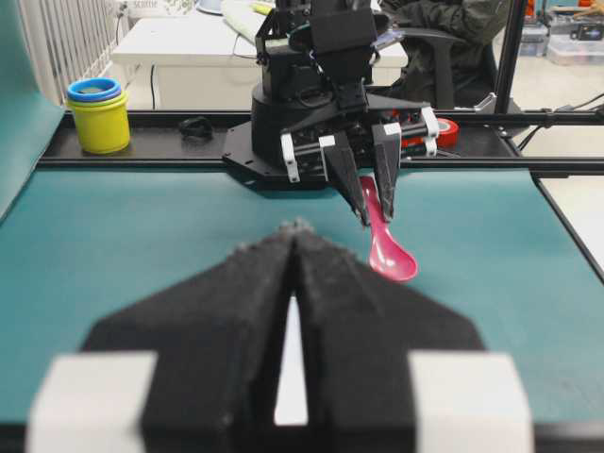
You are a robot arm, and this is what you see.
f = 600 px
Prompt: Give me the depth of point (x=236, y=277). Answer in metres. A rough figure will do. Tell me briefly.
Response: I'd say 0.09 m.

Prompt: Can you measure point (x=597, y=239) to point (x=384, y=116)? Answer in metres. A rough figure will do. Tell me briefly.
Response: Roughly 0.35 m.

Prompt: At what distance from the camera does point (x=597, y=239) appear? Answer in metres. A rough figure will do. Tell me briefly.
Response: The depth is 0.71 m.

Prompt: How far is point (x=384, y=116) from me, looking through this camera? Answer in metres. A rough figure will do. Tell me briefly.
Response: 0.54 m from the camera.

Prompt: Point (x=497, y=414) closer than point (x=425, y=198)?
Response: yes

Prompt: how far away is point (x=408, y=410) from the camera in this shot
Answer in metres. A rough figure will do. Tell me briefly.
Response: Somewhere near 0.06 m.

Prompt: How far away from the viewer does point (x=165, y=219) sit? Answer in metres. A rough figure will do. Tell me briefly.
Response: Roughly 0.70 m.

Prompt: Please estimate how far point (x=497, y=414) lies from point (x=236, y=277). Answer in metres. A rough figure will do. Tell me briefly.
Response: Roughly 0.04 m in a straight line.

